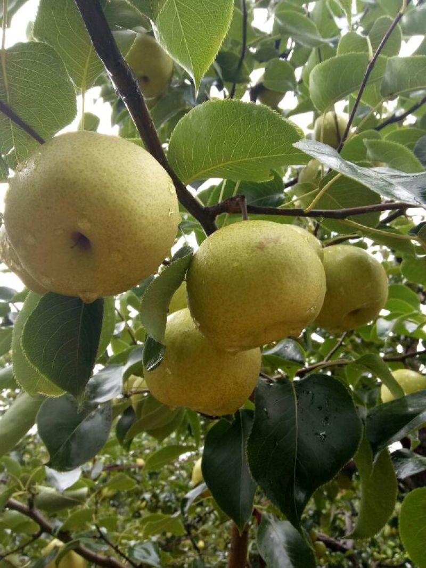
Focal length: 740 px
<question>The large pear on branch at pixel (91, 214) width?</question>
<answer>Roughly 8.3 centimeters</answer>
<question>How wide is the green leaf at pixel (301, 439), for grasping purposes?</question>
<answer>Roughly 6.5 centimeters</answer>
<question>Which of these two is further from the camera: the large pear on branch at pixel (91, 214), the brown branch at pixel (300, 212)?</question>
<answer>The brown branch</answer>
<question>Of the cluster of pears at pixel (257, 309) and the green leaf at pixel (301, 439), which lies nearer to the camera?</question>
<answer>The cluster of pears</answer>
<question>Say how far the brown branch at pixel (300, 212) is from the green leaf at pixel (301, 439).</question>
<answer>Roughly 14.2 centimeters</answer>
